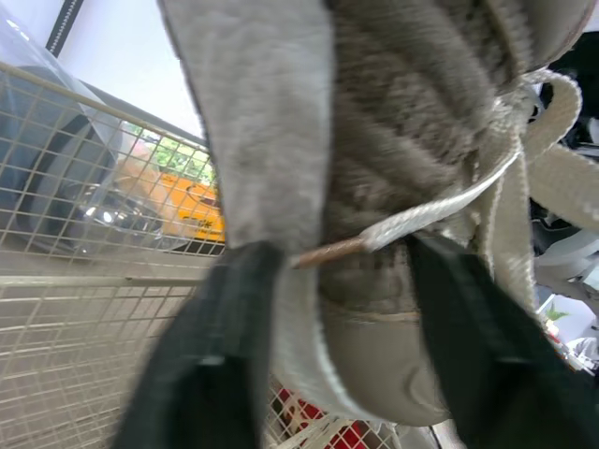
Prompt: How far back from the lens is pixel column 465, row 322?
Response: 0.07 meters.

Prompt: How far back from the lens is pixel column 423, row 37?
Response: 0.08 meters.

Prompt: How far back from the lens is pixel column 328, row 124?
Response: 0.08 meters.

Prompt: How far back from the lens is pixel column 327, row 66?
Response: 0.07 meters.

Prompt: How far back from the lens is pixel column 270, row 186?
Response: 0.09 meters.

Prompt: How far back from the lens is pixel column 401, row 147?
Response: 0.09 meters.

